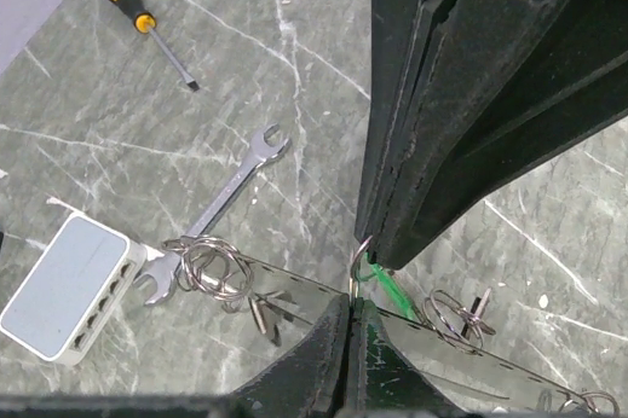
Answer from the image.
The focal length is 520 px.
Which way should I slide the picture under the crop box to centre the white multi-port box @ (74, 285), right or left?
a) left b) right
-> b) right
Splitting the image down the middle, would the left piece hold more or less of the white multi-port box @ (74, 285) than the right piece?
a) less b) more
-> b) more
